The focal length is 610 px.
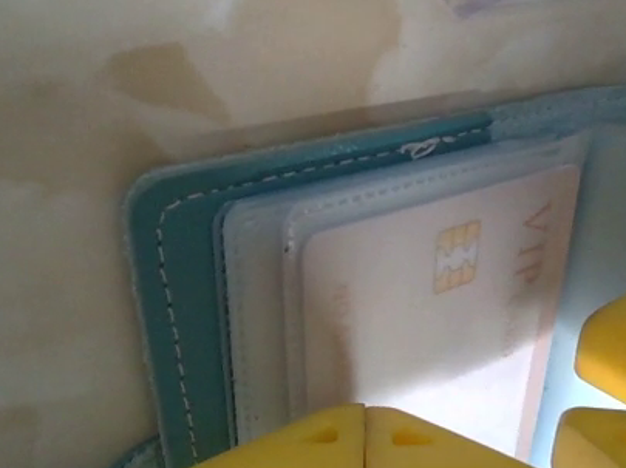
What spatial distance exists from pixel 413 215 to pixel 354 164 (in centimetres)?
1.2

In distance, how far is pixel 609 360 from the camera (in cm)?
11.3

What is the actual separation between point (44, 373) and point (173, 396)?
0.054 ft

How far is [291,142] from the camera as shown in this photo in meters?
0.083

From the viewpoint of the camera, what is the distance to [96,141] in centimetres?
7.1

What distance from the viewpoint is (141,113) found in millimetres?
72

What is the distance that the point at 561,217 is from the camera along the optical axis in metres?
0.105

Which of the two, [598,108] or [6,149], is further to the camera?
[598,108]

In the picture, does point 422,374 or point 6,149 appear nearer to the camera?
point 6,149

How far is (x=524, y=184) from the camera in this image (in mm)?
97

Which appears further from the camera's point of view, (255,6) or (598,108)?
(598,108)

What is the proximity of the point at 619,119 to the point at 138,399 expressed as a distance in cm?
9.5

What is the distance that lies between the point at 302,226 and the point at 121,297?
2.5cm

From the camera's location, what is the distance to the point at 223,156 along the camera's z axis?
79 mm

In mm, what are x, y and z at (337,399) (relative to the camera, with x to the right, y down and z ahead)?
(4, 25, 95)

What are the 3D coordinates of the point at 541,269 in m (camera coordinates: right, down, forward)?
(0.042, 0.007, 0.108)

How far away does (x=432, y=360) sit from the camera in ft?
0.339

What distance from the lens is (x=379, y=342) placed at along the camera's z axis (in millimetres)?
95

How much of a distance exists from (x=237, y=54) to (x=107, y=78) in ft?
0.051

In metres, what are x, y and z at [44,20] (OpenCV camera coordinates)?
(-0.027, -0.022, 0.063)
